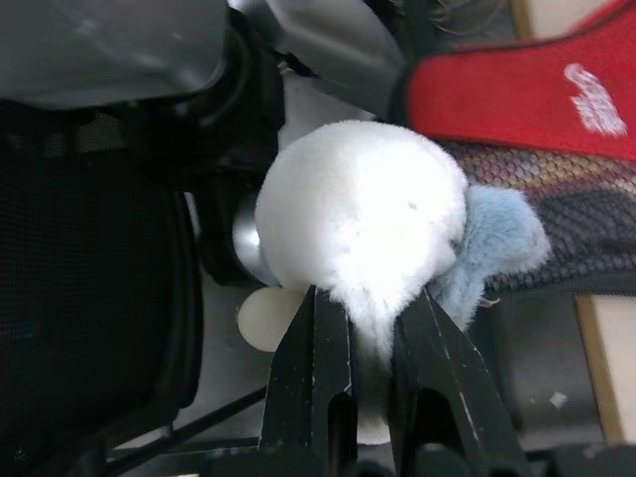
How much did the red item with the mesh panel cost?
The photo doesn't show what the red item cost, so I can't tell.

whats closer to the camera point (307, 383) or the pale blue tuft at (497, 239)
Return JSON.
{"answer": "point (307, 383)"}

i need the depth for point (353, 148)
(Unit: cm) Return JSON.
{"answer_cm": 8.7}

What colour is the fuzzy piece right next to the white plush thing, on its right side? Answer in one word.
Blue

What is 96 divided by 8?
It's 12

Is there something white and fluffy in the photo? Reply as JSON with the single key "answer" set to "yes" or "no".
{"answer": "yes"}

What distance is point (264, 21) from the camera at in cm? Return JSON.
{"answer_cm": 24.2}

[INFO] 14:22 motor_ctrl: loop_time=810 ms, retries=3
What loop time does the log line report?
The log line reports a loop time of 810 ms.

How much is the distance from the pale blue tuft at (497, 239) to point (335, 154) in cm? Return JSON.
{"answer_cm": 4.0}

